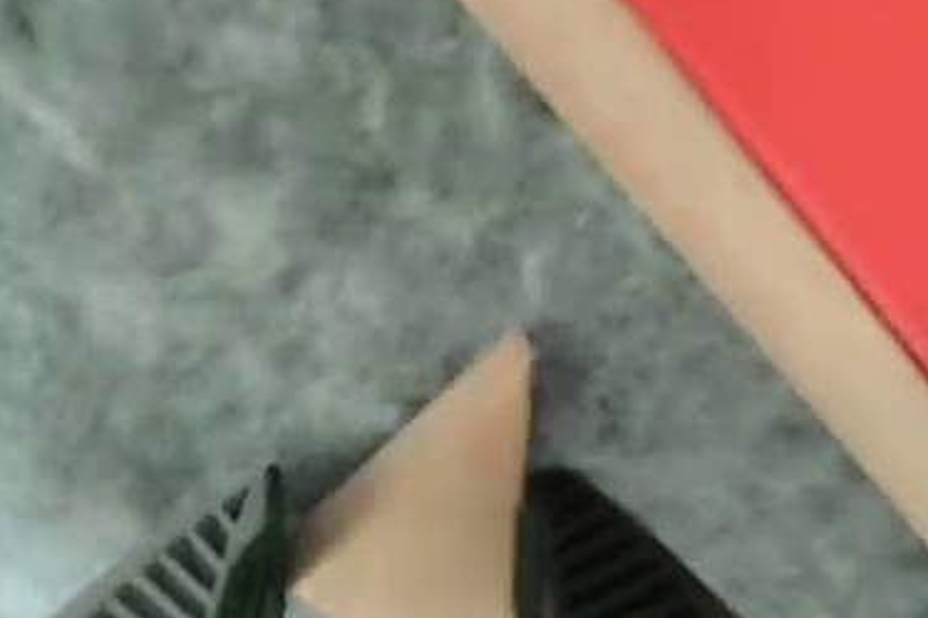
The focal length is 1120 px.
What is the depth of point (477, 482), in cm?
10.8
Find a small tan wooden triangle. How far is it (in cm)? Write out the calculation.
Location: (430, 562)
Endpoints: (308, 519), (513, 534)
Size in the image = √((513 − 308)² + (534 − 519)²) = 206 px
Physical size ≈ 2.1 cm
Depth = focal length × physical size ÷ size in the image = 1120 × 2.1 ÷ 206 = 11.4 cm
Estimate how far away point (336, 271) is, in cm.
10.6
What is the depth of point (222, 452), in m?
0.11
